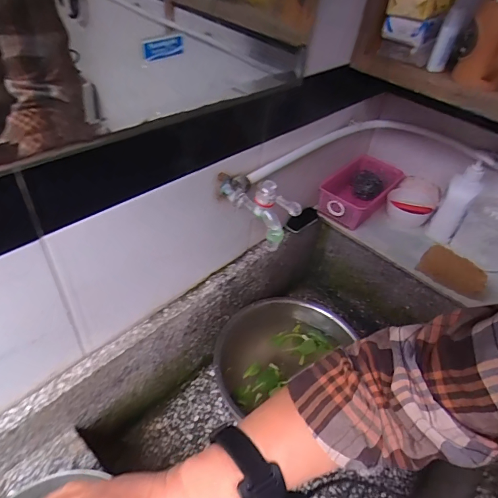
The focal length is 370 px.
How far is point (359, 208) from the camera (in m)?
0.747
